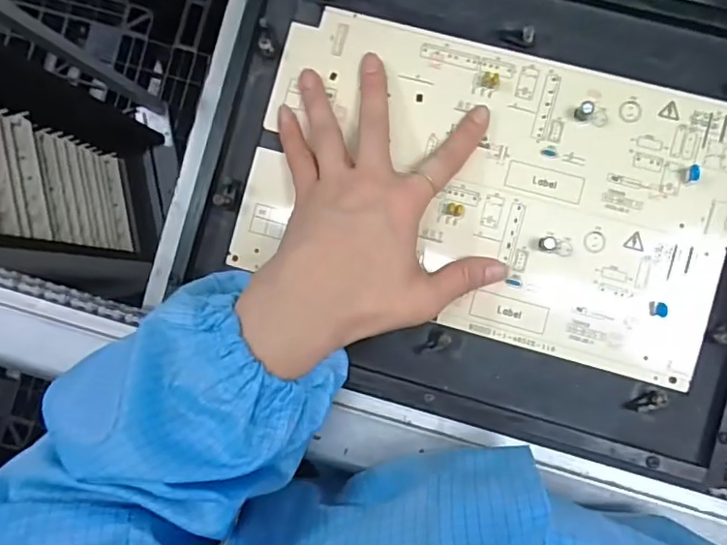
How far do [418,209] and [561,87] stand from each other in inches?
4.78

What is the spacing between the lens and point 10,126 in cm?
75.1

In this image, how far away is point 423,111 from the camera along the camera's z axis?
346mm

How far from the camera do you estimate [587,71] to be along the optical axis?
0.327 meters

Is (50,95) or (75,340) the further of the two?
(50,95)

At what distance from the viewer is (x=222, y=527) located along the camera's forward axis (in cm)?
27.1

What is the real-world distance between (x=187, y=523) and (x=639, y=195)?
11.87 inches

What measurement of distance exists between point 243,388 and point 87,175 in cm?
73.9

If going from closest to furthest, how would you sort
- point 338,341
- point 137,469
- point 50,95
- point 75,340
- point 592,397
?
point 137,469, point 338,341, point 592,397, point 75,340, point 50,95

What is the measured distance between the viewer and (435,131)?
344 mm

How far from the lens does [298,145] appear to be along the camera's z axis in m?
0.344

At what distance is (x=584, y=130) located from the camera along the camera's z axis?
32.7 cm

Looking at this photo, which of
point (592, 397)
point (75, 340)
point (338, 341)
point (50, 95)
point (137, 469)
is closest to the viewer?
point (137, 469)

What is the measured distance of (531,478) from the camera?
0.245 metres

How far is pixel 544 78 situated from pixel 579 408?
0.202 m

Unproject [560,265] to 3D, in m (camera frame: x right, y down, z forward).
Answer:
(0.121, -0.004, 0.329)

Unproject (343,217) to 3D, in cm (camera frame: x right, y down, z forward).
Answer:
(-0.9, -2.8, 29.0)

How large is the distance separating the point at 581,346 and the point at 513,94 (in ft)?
0.523

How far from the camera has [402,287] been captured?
0.298m

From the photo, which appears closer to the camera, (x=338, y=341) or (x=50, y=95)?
(x=338, y=341)

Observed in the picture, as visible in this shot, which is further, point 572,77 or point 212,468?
point 572,77

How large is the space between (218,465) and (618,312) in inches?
9.29

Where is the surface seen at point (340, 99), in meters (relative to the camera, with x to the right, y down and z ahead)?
(-0.013, -0.109, 0.354)
